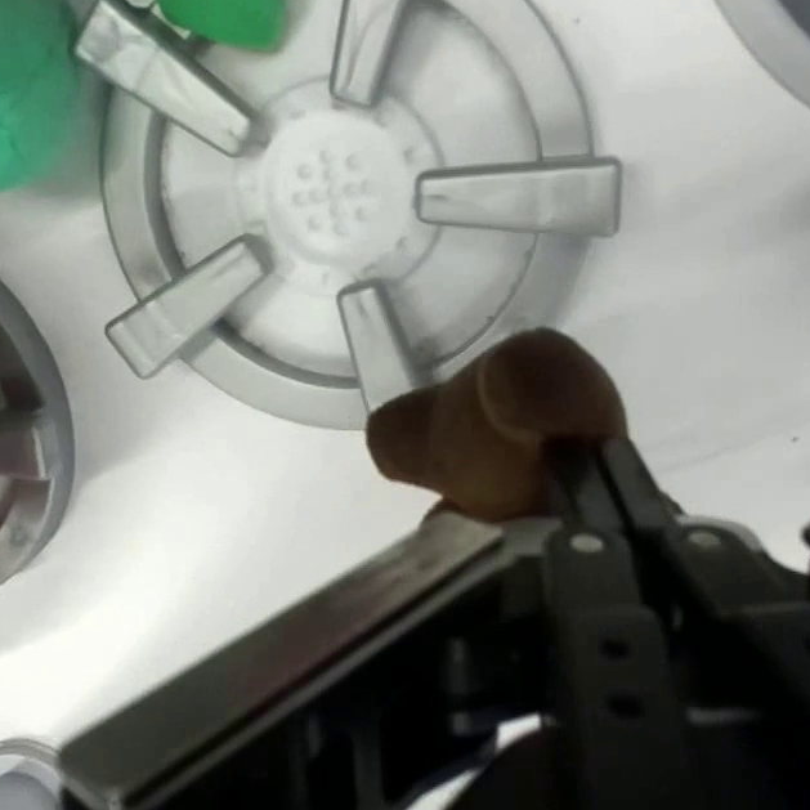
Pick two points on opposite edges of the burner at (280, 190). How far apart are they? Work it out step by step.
Physical size ≈ 13.4 cm
Edges: (107, 209), (593, 156)
Size in pixels = √((593 - 107)² + (209 - 156)²) = 489 px
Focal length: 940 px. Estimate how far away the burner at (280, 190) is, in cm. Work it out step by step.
Depth = focal length × physical size / size in pixels = 940 × 13.4 / 489 = 25.8 cm
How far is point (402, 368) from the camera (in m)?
0.25
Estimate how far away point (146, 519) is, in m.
0.30
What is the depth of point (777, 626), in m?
0.10
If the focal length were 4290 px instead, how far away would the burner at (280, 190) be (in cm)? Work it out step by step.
Depth = focal length × physical size / size in pixels = 4290 × 13.4 / 489 = 117.6 cm
